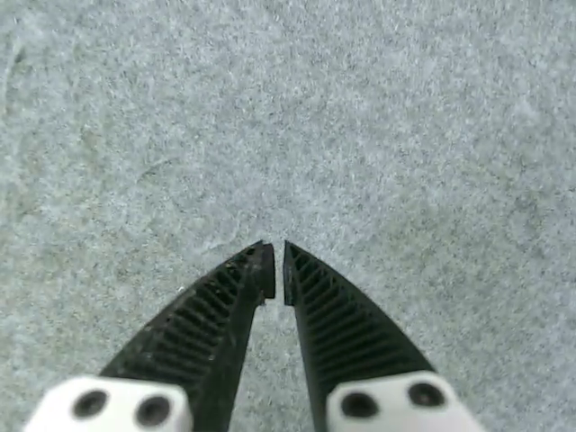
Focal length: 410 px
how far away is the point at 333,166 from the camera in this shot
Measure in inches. 9.0 inches
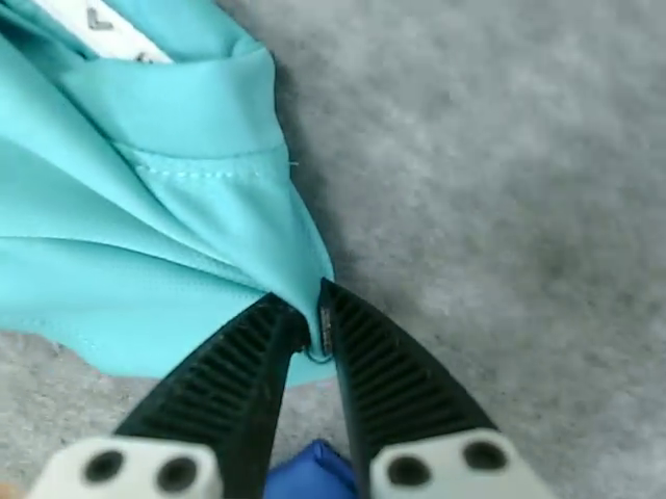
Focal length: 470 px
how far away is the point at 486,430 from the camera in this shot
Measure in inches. 3.2 inches
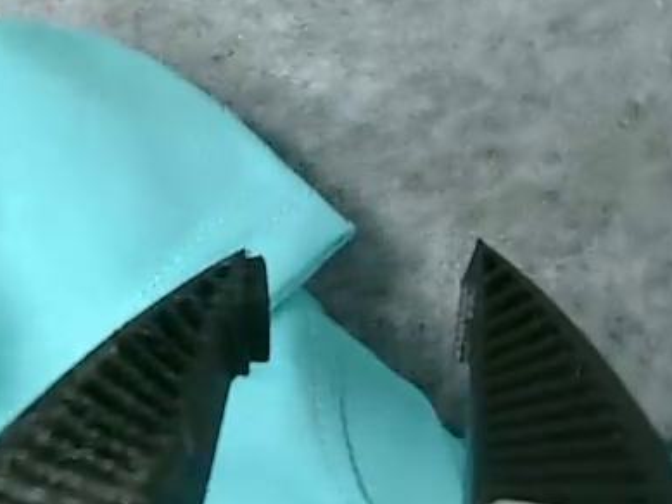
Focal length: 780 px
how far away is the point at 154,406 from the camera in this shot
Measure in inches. 3.9 inches
